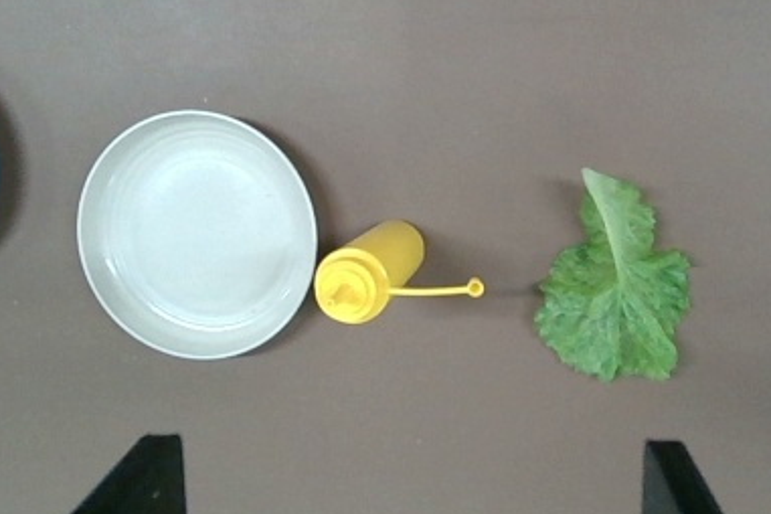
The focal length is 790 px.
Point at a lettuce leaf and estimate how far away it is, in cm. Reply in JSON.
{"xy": [610, 316], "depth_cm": 59.3}
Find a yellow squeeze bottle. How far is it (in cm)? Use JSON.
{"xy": [367, 272], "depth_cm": 47.4}
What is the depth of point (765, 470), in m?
0.609
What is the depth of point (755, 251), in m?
0.596
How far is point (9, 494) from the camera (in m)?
0.679
